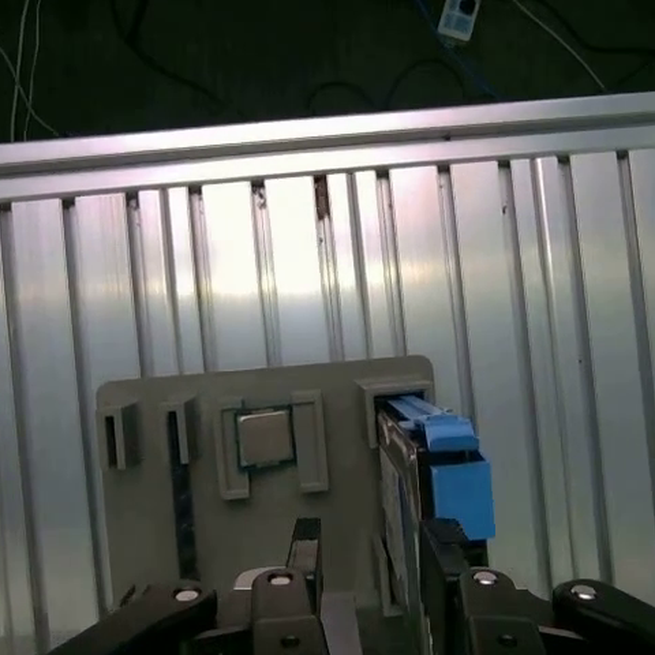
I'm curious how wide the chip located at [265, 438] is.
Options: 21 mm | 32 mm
32 mm
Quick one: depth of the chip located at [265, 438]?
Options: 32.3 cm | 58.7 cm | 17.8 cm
32.3 cm
